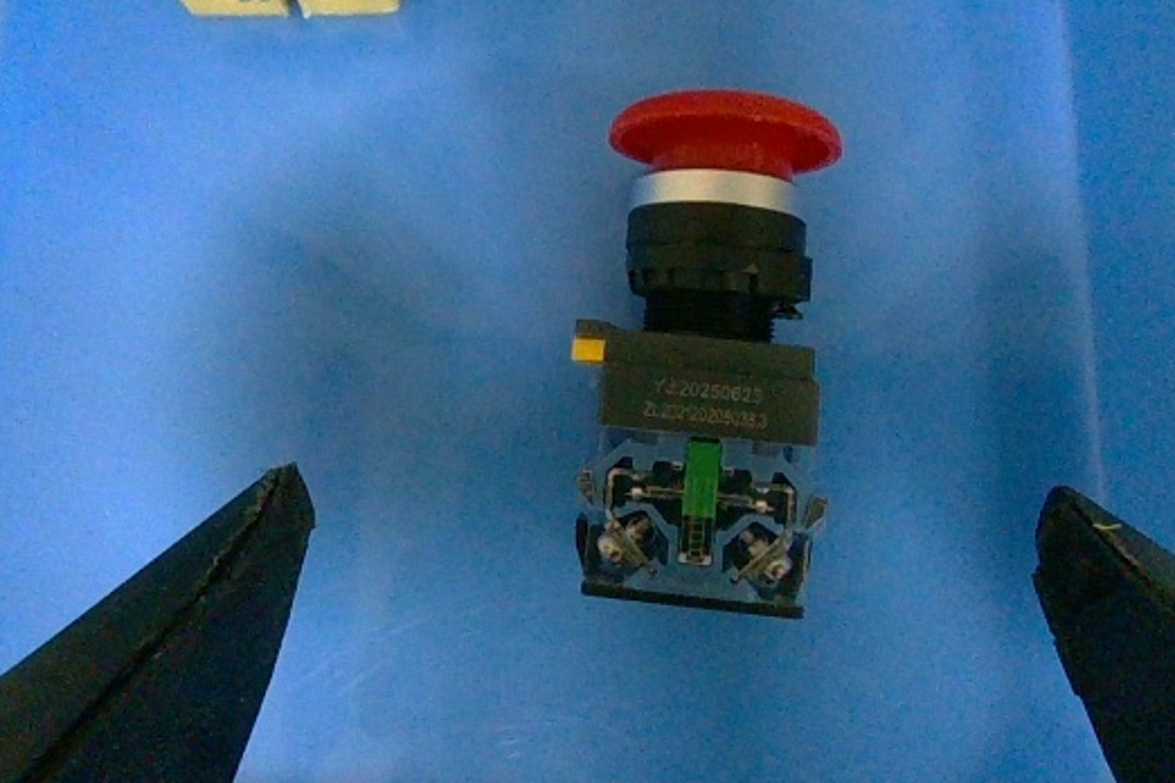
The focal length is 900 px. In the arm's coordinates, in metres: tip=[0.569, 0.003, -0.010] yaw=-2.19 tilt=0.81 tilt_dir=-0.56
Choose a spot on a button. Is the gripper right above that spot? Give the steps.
Button: pixel (712, 345)
Going straight down, the gripper lands at: (644, 495)
Error right in the image ~ 0.010 m
Error up in the image ~ 0.022 m
Image right, in the arm's axes = (cos(yaw), sin(yaw)) = (cos(-2.19), sin(-2.19)) = (-0.580, -0.814)
Image up, in the arm's axes = (-sin(yaw), cos(yaw)) = (0.814, -0.580)
Move = error right * image right + error up * image up = 0.010 * (-0.580, -0.814) + 0.022 * (0.814, -0.580) = (0.012, -0.021) m
Goal = tip + move = (0.569, 0.003) + (0.012, -0.021) = (0.581, -0.018) m
Length of the move = sqrt(0.012**2 + (-0.021)**2) = 0.024 m
Lined up (within 0.02 m)? 0.024 >= 0.02, so no
